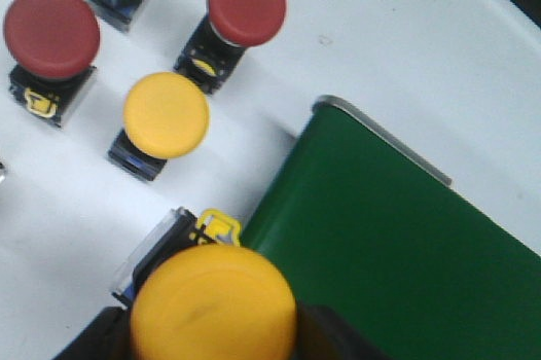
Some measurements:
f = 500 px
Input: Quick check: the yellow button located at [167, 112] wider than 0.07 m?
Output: no
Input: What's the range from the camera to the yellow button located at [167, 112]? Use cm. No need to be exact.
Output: 22 cm
